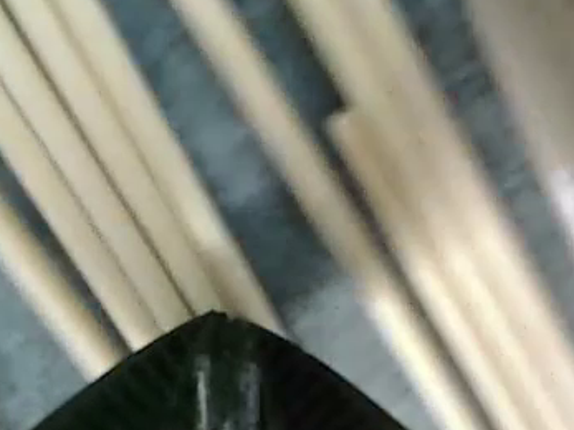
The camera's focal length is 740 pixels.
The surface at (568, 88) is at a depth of 106 mm.
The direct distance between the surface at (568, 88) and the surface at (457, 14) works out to 19 mm.
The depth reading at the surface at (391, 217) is 113 mm.
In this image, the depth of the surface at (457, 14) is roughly 103 mm.
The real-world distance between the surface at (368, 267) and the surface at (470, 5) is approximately 41 mm.
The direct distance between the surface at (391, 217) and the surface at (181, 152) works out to 33 mm.
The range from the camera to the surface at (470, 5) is 102 mm.
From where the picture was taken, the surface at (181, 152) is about 111 mm away.
